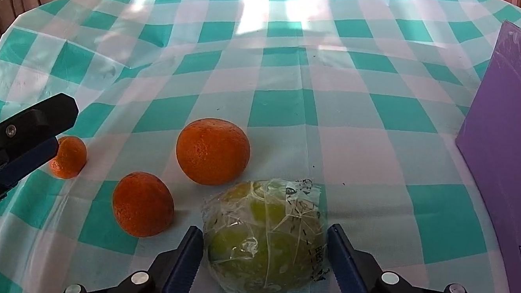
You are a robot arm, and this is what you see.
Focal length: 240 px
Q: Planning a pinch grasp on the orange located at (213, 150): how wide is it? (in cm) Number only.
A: 4.4
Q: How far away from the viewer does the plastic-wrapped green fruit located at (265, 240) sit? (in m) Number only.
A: 0.092
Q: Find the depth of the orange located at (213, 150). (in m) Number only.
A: 0.130
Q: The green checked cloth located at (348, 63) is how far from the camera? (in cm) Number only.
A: 26.1
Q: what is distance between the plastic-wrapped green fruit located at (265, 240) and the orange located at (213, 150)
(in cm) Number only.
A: 6.1
